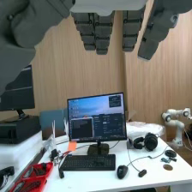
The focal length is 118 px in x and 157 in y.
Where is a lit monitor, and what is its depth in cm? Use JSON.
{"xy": [96, 117], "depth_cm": 107.8}
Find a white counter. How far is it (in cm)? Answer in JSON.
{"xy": [98, 182], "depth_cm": 76.3}
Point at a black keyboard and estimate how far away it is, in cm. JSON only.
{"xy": [87, 162], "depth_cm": 93.9}
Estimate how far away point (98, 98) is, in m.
1.083
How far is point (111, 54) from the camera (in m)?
2.672
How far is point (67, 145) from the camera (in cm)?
127.7
